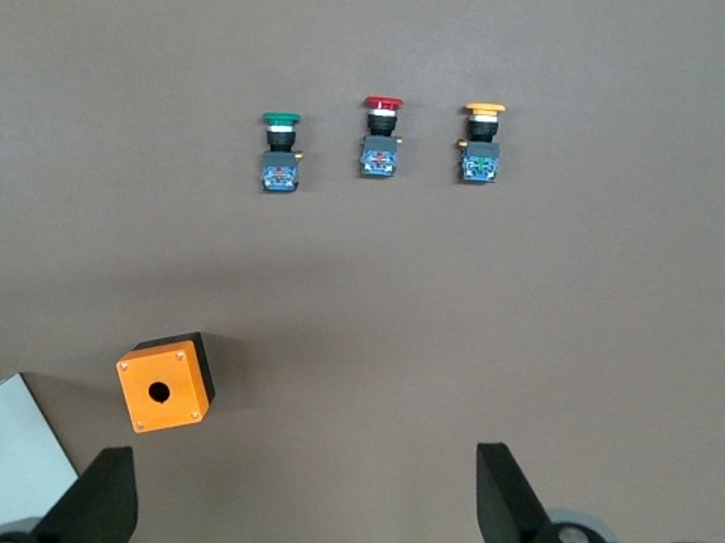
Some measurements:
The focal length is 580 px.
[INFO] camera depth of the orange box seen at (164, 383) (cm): 58.2
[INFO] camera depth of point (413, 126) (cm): 59.8
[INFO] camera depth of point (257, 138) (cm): 59.7
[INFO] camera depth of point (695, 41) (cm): 58.5
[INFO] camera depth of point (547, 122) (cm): 60.0
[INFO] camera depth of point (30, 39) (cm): 57.2
